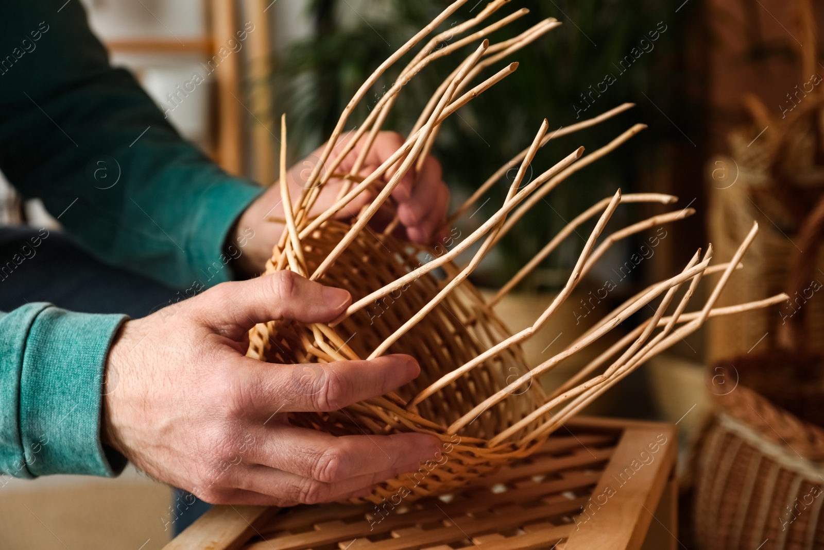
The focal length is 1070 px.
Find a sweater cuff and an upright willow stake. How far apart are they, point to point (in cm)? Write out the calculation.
Sweater cuff: at (66, 394), depth ≈ 53.3 cm
Upright willow stake: at (402, 167), depth ≈ 49.0 cm
Offset across the image ≈ 20.0 cm
Depth offset = 53.3 - 49.0 = 4.3 cm
Distance = sqrt(offset across the image^2 + depth offset^2) = sqrt(20.0^2 + 4.3^2) = 20.5 cm
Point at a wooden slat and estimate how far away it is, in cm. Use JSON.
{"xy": [449, 509], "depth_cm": 61.0}
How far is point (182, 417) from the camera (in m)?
0.51
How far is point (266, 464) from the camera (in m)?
0.52
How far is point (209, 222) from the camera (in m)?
0.77
